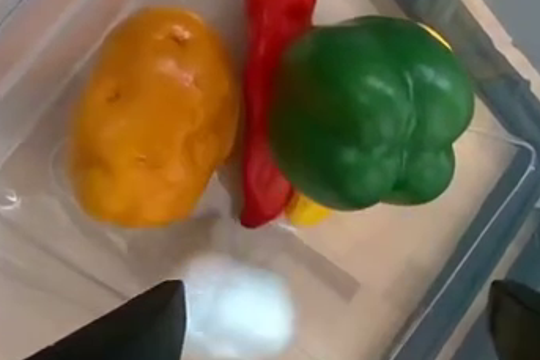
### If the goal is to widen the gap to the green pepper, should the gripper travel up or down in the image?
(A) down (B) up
A

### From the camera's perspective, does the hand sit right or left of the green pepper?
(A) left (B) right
A

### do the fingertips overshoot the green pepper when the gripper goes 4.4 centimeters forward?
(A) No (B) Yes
A

